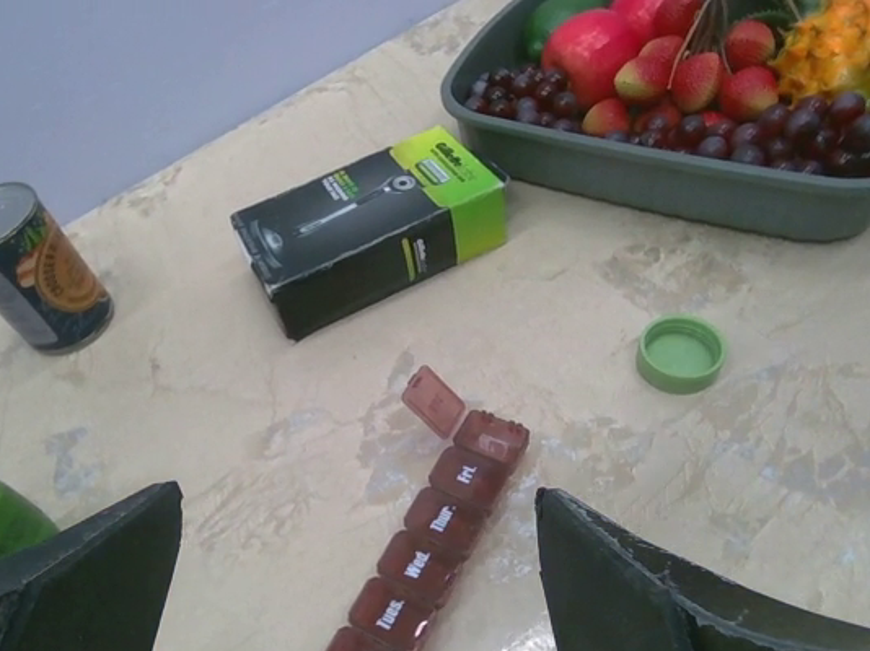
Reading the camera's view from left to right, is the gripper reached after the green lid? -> no
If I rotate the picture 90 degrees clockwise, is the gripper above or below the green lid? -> above
